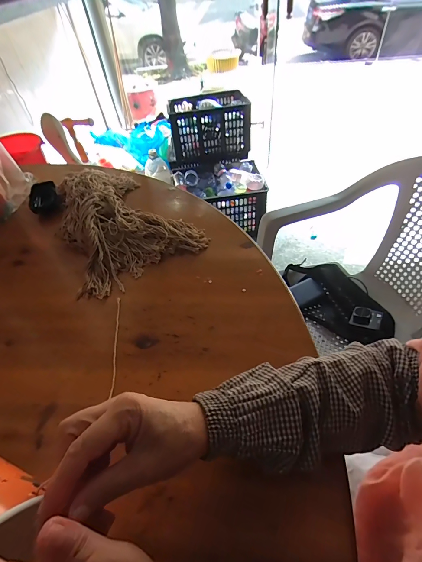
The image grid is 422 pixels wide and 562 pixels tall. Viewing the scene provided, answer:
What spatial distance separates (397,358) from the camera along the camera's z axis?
30.6 cm

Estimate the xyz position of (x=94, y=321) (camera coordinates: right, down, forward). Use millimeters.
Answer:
(-177, 61, 455)

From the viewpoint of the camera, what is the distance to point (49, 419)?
360 mm

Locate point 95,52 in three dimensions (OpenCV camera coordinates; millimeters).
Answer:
(-834, -1651, 2168)

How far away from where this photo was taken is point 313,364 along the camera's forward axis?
0.30 m

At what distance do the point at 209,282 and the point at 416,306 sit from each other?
64.7 centimetres

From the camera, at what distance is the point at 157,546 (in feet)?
0.90

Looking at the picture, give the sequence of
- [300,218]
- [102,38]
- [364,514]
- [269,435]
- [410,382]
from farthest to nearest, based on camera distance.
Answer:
[102,38] > [300,218] > [364,514] > [410,382] > [269,435]

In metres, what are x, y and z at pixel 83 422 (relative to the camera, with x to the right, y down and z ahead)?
(-0.096, 0.108, 0.227)

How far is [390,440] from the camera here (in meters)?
0.29

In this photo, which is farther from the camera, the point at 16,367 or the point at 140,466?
the point at 16,367

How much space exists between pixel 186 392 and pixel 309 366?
0.15 metres

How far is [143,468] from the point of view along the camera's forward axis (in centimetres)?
21.6

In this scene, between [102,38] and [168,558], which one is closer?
[168,558]

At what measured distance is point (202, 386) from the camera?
0.37 meters

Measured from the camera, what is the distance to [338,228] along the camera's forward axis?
153.2 centimetres

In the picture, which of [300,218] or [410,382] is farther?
[300,218]

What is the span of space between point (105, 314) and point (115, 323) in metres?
0.03

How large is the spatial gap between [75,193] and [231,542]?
0.60 metres

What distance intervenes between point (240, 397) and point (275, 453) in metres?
0.05

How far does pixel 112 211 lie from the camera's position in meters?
0.57

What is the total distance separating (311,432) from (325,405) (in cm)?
3.1

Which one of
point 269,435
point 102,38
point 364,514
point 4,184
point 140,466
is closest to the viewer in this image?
point 140,466
